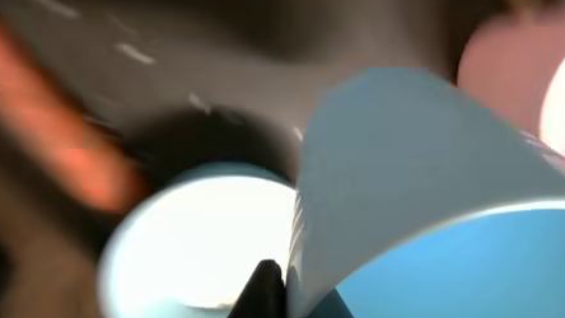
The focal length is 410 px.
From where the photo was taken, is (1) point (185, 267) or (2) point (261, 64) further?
(1) point (185, 267)

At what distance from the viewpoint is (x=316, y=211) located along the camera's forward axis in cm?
8.4

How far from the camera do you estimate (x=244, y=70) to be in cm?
21.3

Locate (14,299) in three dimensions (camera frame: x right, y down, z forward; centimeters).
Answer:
(-15.3, 8.0, 24.2)

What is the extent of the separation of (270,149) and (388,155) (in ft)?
0.481

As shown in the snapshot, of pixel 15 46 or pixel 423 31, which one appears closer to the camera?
pixel 15 46

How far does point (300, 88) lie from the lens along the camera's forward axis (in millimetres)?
221

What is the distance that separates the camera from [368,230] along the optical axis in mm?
66

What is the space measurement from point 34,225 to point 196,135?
0.101 meters

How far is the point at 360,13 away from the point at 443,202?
170mm

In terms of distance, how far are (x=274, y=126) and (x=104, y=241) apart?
115 millimetres

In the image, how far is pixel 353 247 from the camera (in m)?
0.066

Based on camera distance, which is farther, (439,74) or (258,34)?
(439,74)

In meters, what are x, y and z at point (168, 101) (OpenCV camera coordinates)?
(-0.059, -0.030, 0.213)

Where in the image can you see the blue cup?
[477,224]

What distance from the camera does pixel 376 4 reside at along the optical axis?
0.689 ft

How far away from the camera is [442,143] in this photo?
0.084 meters

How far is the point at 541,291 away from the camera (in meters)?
0.107
